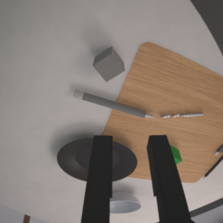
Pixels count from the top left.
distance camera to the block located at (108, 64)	210 mm
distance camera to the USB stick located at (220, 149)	361 mm
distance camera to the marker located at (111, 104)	272 mm
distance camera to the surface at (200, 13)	858 mm
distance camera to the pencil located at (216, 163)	408 mm
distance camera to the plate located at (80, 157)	375 mm
